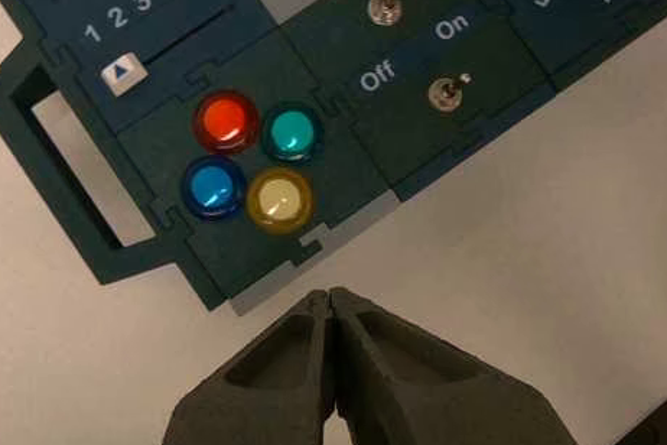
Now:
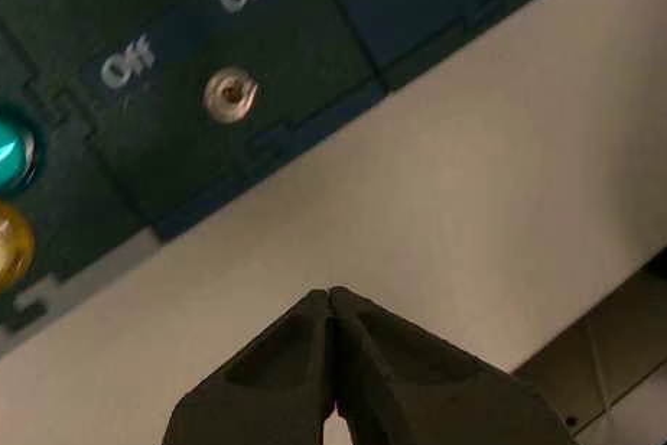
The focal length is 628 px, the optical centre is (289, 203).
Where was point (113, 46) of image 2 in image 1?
[368, 65]
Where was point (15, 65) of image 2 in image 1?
[307, 80]
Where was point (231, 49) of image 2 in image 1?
[445, 64]
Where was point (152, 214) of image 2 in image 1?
[393, 179]
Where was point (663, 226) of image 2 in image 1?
out of view
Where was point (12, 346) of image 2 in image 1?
[295, 276]
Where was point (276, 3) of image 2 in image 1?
[473, 33]
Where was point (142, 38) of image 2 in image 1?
[386, 59]
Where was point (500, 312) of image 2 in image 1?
out of view
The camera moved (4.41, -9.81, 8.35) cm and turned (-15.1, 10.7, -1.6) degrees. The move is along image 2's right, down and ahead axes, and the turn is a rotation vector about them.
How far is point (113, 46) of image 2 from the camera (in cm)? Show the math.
In image 1: (368, 65)
Lens distortion: small
Corrected for the turn = (368, 65) rotated by (15.1, -10.7, 1.6) degrees = (258, -122)
Parallax in y = -122 - 46 = -168 px
Pixels from centre = -122 - 203 = -325 px
Depth = (focal length × move down - pixels from centre × move ahead) / parallax = (628 × (-9.81) - (-325) × 8.35) / (-168) = (-6160.68 - (-2713.75)) / (-168) = -3446.93 / (-168) = 20.5 cm
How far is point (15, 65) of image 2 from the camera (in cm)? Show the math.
In image 1: (307, 80)
Lens distortion: small
Corrected for the turn = (307, 80) rotated by (15.1, -10.7, 1.6) degrees = (191, -110)
Parallax in x = 191 - 15 = 176 px
Pixels from centre = 191 - 289 = -98 px
Depth = (focal length × move right - pixels from centre × move ahead) / parallax = (628 × 4.41 - (-98) × 8.35) / 176 = (2769.48 - (-818.3)) / 176 = 3587.78 / 176 = 20.4 cm
